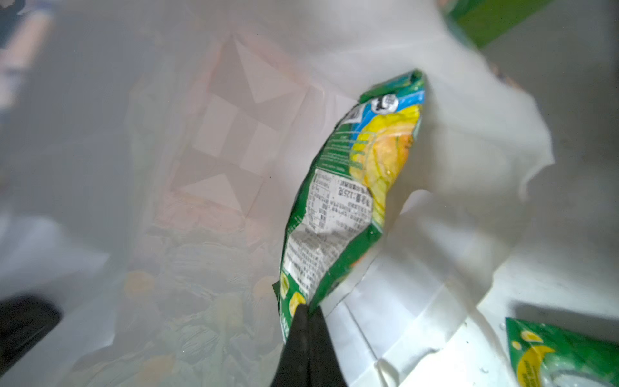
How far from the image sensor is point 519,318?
0.132 metres

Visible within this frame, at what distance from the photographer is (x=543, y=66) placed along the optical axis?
0.128m

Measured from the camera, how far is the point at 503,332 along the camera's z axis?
136mm

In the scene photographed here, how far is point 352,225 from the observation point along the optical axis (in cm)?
8.9

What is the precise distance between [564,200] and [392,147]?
0.124 m

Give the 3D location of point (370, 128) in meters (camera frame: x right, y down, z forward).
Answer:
(0.026, -0.024, 0.092)

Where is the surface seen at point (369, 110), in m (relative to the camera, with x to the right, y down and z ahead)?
(0.026, -0.031, 0.091)

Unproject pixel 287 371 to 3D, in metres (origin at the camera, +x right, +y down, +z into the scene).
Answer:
(-0.006, 0.048, 0.061)

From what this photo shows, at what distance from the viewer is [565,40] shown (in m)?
0.124

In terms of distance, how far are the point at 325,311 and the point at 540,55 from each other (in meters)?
0.190

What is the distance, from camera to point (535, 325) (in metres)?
0.122

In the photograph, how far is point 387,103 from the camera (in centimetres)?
8.6

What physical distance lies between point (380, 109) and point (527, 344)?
148 mm

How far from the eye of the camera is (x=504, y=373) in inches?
5.24

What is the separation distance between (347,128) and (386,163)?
0.025m

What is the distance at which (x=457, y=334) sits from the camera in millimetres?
151
